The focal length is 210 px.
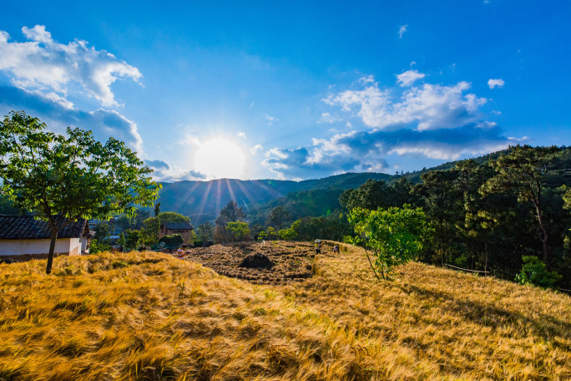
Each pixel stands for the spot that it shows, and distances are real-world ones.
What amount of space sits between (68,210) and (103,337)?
7.11 meters

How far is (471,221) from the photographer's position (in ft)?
84.1

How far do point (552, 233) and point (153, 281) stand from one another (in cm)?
3814

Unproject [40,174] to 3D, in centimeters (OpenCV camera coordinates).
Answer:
(-777, -52, 673)

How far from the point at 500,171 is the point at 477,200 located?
5.48 meters

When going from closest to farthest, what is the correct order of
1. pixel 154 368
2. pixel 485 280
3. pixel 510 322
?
pixel 154 368 < pixel 510 322 < pixel 485 280

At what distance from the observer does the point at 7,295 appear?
3840mm

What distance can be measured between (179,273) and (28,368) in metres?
6.66

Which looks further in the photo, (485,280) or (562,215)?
(562,215)

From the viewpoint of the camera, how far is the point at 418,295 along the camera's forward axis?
32.1ft

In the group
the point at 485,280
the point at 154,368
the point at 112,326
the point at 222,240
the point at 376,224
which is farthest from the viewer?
the point at 222,240

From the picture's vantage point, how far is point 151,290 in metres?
4.95

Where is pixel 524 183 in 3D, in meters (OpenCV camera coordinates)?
(23.06, -0.68, 20.47)

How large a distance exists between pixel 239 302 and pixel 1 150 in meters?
8.39

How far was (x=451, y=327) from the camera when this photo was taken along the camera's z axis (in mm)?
6555

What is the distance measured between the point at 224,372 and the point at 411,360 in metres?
3.05

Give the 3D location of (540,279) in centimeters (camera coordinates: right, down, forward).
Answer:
(1790, 624, 1490)

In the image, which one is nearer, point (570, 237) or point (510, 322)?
point (510, 322)

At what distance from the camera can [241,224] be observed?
150 feet

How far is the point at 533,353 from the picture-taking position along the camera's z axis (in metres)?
5.00

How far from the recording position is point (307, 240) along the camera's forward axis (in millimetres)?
54031

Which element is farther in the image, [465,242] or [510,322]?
[465,242]

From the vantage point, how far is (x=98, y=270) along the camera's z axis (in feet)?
26.5
